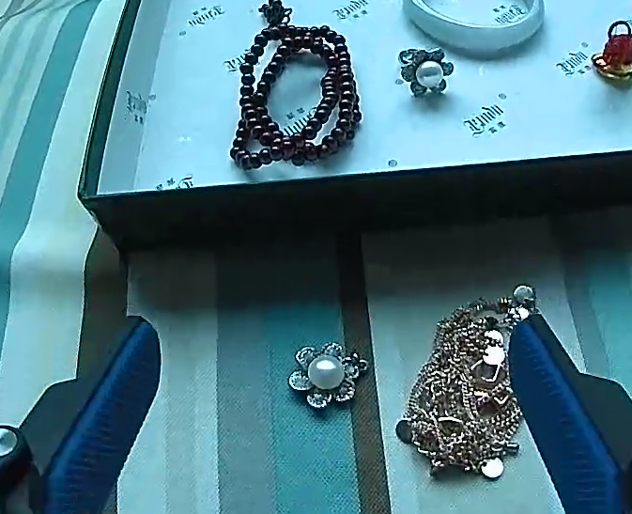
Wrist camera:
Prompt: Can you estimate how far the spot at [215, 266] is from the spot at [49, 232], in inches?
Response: Roughly 2.8 inches.

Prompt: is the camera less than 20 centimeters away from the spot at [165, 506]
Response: Yes.

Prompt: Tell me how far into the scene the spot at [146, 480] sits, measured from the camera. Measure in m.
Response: Roughly 0.164 meters.

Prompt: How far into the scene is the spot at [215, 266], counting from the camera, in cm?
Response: Roughly 19.8 centimeters.

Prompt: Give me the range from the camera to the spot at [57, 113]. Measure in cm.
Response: Roughly 24.4 centimeters.

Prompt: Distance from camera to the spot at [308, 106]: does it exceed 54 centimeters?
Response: No.

